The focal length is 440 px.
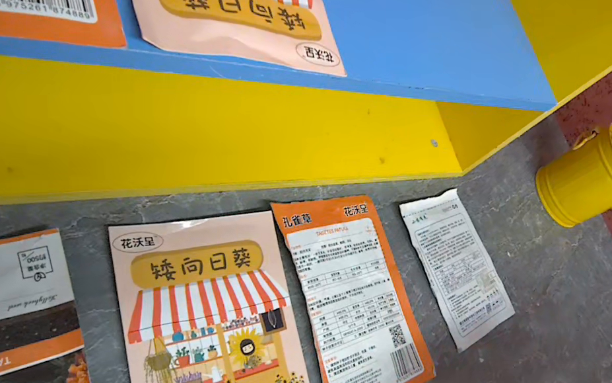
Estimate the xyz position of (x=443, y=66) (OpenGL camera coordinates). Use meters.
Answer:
(0.104, 0.087, -0.325)

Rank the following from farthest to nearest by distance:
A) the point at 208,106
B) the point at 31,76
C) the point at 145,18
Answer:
the point at 208,106, the point at 31,76, the point at 145,18

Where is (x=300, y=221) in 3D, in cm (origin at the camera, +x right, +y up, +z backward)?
(-0.2, -2.4, -38.4)

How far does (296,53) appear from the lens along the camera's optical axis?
255mm

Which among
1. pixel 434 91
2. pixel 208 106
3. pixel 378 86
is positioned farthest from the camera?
pixel 208 106

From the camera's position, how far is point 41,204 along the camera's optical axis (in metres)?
0.31

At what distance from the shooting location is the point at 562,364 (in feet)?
1.50

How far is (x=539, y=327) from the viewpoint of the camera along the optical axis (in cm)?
46.8

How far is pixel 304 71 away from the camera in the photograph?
0.26 meters

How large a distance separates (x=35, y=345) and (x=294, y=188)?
205mm

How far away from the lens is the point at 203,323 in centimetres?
31.7

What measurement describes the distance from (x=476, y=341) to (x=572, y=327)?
176mm

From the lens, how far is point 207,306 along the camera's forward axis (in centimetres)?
32.4

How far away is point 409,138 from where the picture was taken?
0.48 meters

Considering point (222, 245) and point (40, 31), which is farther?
point (222, 245)

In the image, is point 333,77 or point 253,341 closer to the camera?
point 333,77

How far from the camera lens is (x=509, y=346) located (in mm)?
435

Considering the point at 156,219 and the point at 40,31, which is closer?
the point at 40,31

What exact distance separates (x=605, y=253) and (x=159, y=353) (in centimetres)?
61.5

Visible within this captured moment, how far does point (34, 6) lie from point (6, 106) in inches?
5.73

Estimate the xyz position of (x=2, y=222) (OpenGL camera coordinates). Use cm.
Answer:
(-17.5, -1.8, -29.7)

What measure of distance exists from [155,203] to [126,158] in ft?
0.11

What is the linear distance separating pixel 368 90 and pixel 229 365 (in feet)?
0.65
